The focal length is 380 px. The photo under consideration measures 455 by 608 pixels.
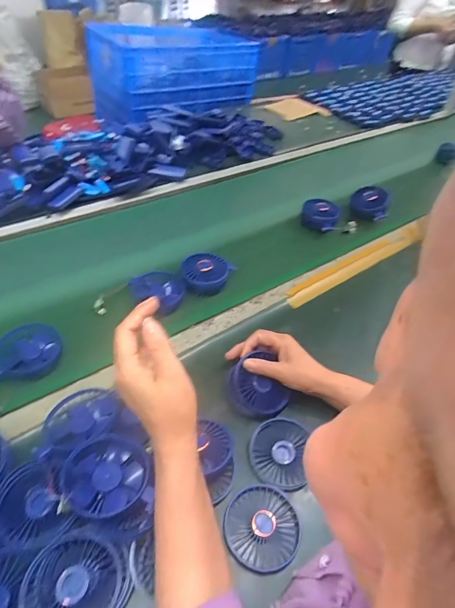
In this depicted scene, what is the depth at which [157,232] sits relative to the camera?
882 mm

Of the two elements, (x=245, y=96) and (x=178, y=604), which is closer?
(x=178, y=604)

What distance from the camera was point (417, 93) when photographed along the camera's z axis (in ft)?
5.277

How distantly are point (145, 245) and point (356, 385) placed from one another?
560mm

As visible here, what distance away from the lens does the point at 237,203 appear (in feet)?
3.272

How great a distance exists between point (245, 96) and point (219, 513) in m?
1.731

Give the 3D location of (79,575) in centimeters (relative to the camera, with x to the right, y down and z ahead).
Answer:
(-14.5, 26.6, 36.8)

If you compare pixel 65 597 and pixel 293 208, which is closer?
pixel 65 597

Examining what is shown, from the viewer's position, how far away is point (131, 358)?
0.342 metres

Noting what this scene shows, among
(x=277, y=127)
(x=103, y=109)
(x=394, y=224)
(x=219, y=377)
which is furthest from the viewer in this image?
(x=103, y=109)

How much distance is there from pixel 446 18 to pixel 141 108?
5.246 ft

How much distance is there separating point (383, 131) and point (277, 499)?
4.141 ft

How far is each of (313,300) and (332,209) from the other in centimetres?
28.2

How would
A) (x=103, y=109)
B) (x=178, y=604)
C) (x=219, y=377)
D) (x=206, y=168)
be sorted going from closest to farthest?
1. (x=178, y=604)
2. (x=219, y=377)
3. (x=206, y=168)
4. (x=103, y=109)

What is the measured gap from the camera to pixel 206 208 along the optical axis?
3.113 ft

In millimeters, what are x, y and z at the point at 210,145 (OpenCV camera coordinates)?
(-47, -438, 1036)

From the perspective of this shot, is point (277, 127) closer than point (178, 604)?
No

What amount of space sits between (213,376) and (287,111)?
3.874 ft

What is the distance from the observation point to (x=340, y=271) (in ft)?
2.460

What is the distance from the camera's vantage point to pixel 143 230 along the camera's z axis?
86.3 centimetres

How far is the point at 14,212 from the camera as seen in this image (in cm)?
79.3

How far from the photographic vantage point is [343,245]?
85.8 centimetres

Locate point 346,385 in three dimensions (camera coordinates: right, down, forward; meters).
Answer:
(0.163, 0.112, 0.515)
